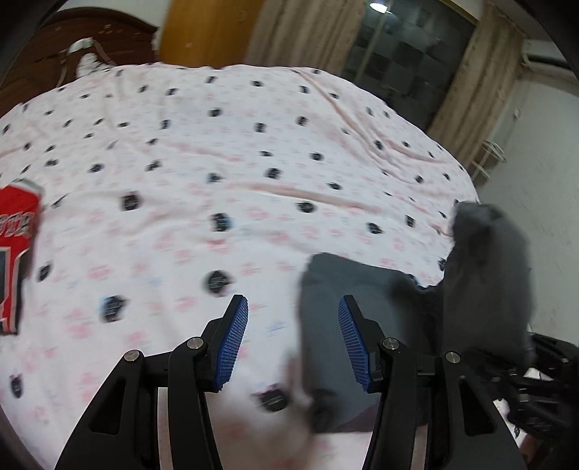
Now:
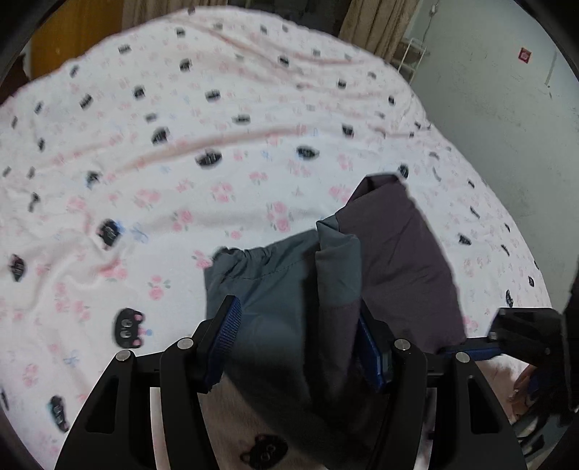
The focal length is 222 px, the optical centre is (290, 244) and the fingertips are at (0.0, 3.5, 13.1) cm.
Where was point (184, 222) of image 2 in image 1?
[280, 240]
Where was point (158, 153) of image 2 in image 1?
[270, 186]
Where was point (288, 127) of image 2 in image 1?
[367, 205]
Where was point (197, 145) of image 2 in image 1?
[299, 192]
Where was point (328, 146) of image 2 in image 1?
[390, 229]
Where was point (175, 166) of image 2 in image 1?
[281, 201]
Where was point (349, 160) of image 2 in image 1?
[402, 243]
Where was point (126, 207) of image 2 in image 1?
[238, 212]
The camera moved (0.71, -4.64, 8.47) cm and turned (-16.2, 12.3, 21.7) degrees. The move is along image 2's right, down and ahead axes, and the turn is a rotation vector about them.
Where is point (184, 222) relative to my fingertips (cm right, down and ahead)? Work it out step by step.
Same point in image 1: (280, 240)
Lens distortion: too large to triangulate
Depth by eye ≈ 18.4 cm
Right of the camera ≈ -9.5 cm
Down from the camera ≈ -2.0 cm
From the fingertips = (right, down, depth) - fingertips = (-9.5, -2.0, 18.4) - (0.0, 3.5, 13.1) = (-9.5, -5.5, 5.3) cm
Between the fingers? no
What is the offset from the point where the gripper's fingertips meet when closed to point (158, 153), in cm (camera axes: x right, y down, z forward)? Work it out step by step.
Same point in image 1: (270, 186)
Lens distortion: too large to triangulate
Depth by eye ≈ 22.1 cm
Right of the camera ≈ -16.1 cm
Down from the camera ≈ -11.3 cm
From the fingertips = (right, down, depth) - fingertips = (-16.1, -11.3, 22.1) - (0.0, 3.5, 13.1) = (-16.1, -14.8, 9.0) cm
Between the fingers? no
